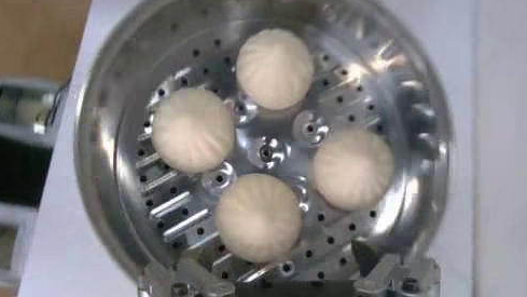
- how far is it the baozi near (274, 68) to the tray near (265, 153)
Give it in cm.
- 8.0 cm
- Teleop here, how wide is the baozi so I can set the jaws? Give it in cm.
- 7.3 cm
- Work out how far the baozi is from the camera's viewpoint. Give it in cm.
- 31.4 cm
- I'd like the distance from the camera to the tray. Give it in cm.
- 34.6 cm
